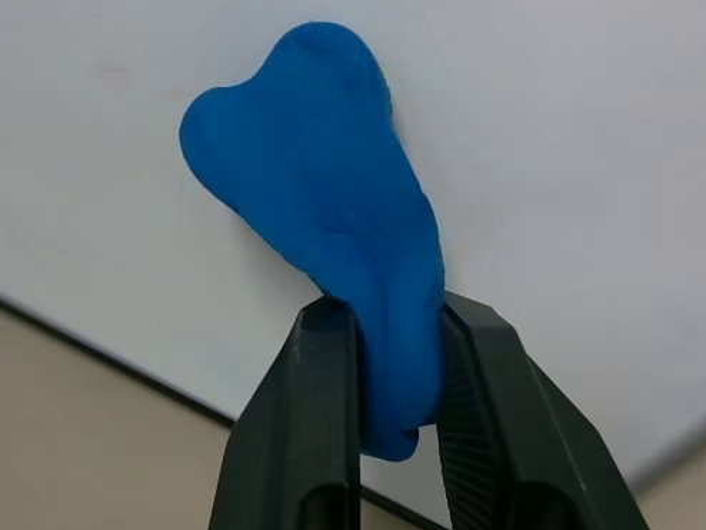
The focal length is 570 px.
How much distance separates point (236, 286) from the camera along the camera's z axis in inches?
4.79

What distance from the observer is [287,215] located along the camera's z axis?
0.09 meters

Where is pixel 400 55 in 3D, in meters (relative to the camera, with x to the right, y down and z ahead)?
(0.009, -0.039, 0.104)

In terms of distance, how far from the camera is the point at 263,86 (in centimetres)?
9.5

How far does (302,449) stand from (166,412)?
0.08 meters

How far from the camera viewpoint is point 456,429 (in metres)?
0.08

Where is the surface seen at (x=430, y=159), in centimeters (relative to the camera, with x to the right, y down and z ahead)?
(1.5, -2.0, 10.8)

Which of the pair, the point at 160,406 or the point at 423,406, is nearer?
the point at 423,406

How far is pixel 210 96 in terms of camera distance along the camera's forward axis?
0.311 ft

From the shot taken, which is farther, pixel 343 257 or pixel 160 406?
pixel 160 406

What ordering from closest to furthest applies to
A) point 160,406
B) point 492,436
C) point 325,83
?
1. point 492,436
2. point 325,83
3. point 160,406

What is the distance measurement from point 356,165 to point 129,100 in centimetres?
5.1

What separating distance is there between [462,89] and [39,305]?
0.342ft

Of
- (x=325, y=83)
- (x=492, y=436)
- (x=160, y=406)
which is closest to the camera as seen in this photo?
(x=492, y=436)

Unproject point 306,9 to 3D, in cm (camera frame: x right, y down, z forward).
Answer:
(-0.9, -4.8, 10.3)

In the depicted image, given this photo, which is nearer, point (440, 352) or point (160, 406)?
point (440, 352)

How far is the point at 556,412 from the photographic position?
2.77 inches

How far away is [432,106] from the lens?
4.16 inches

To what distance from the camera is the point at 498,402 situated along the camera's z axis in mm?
68

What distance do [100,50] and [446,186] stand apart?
0.07 m

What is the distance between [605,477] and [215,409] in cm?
9.6

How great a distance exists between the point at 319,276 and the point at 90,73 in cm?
6.4

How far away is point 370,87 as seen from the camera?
0.10m
